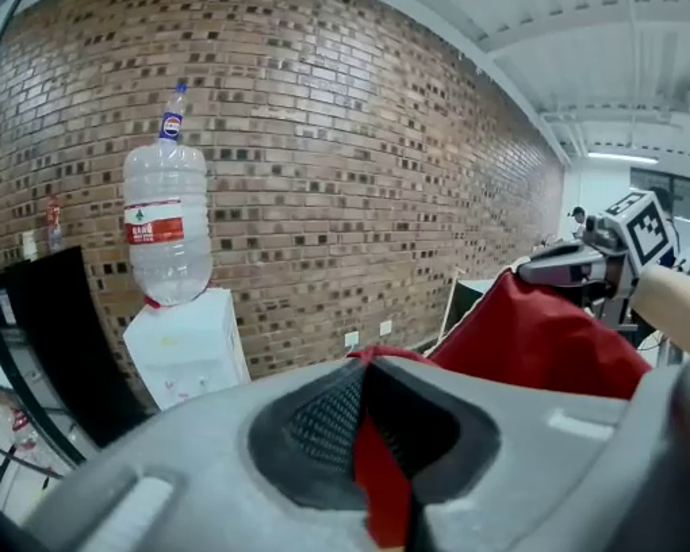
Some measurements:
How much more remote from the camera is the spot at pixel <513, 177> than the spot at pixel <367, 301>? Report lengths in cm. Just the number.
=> 35.5
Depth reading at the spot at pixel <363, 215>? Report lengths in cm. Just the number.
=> 102.0
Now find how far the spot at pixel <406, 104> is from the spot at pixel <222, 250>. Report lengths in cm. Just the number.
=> 121.9
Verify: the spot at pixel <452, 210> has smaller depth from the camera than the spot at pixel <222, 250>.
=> No.
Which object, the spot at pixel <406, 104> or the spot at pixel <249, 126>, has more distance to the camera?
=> spot at pixel <406, 104>
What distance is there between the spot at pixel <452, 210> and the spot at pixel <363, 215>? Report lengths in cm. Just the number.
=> 73.7
